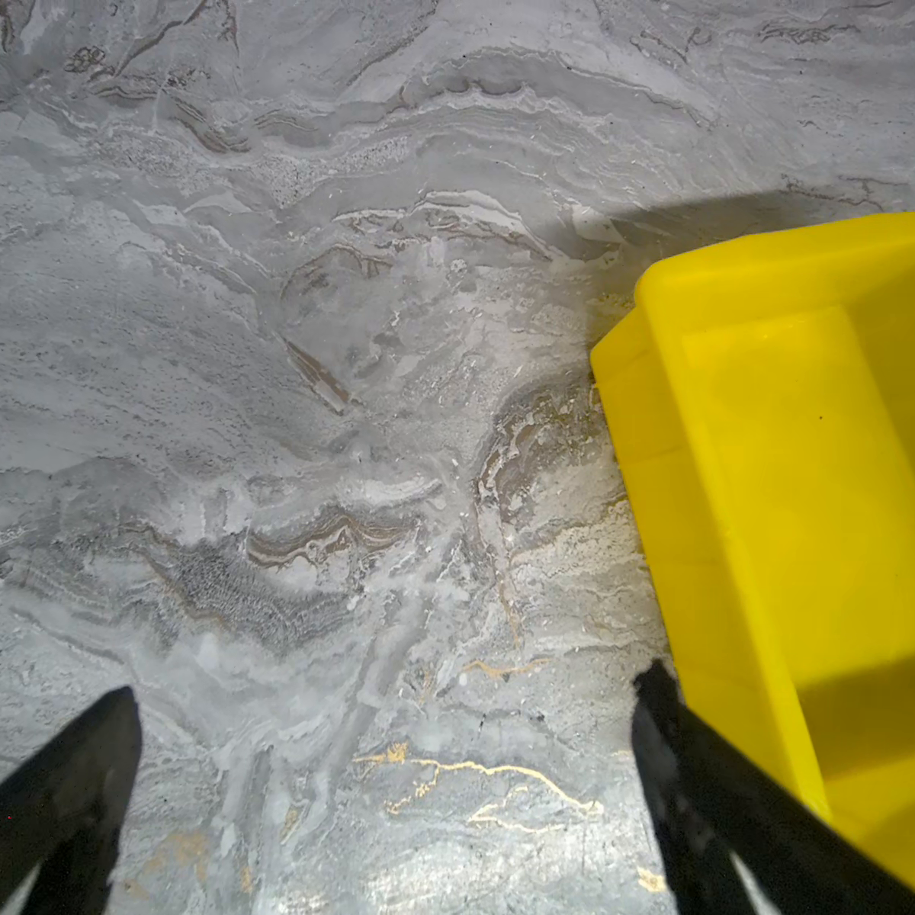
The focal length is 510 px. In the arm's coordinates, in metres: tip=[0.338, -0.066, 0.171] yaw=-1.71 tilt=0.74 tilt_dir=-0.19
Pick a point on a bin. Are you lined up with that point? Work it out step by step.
Bin: at (858, 490)
Going straight down, the gripper lands at: (378, 643)
Gap right in the image ~ 0.261 m
Gap up in the image ~ 0.072 m
Image right, in the arm's axes = (cos(yaw), sin(yaw)) = (cos(-1.71), sin(-1.71)) = (-0.139, -0.990)
Image up, in the arm's axes = (-sin(yaw), cos(yaw)) = (0.990, -0.139)
Move = gap right * image right + gap up * image up = 0.261 * (-0.139, -0.990) + 0.072 * (0.990, -0.139) = (0.035, -0.268) m
Target = tip + move = (0.338, -0.066) + (0.035, -0.268) = (0.373, -0.334) m
Length of the move = sqrt(0.035**2 + (-0.268)**2) = 0.270 m
Lined up (within 0.02 m)? 0.270 >= 0.02, so no
